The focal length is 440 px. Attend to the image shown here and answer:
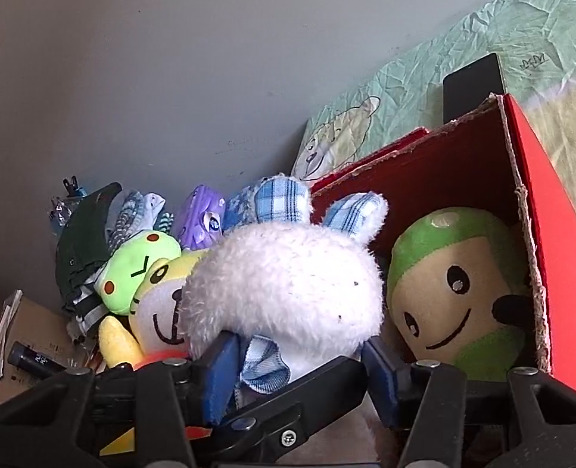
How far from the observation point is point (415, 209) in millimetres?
269

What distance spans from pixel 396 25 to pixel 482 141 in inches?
16.71

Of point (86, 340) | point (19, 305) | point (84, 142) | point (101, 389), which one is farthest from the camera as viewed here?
point (19, 305)

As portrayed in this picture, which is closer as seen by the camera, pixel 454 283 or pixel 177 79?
pixel 454 283

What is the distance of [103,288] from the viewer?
0.57 m

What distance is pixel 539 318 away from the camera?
0.12 m

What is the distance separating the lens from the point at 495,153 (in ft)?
0.71

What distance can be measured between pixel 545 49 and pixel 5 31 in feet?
2.89

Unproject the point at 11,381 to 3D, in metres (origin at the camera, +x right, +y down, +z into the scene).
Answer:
(-0.752, 0.396, 0.986)

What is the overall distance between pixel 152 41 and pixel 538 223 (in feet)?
2.22

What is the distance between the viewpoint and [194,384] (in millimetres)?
99

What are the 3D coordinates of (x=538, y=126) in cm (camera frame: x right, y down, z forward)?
(21.3, -9.2, 32.9)

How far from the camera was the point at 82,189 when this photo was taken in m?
0.97

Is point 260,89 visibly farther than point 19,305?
No

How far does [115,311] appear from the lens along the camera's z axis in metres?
0.57

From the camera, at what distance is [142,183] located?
950 millimetres

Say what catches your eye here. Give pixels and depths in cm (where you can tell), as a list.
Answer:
- red box (563, 253)
- green frog plush (134, 270)
- bunny (289, 288): 13.0 cm
- green mushroom plush (454, 295): 18.3 cm

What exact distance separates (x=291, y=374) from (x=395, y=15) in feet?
1.84
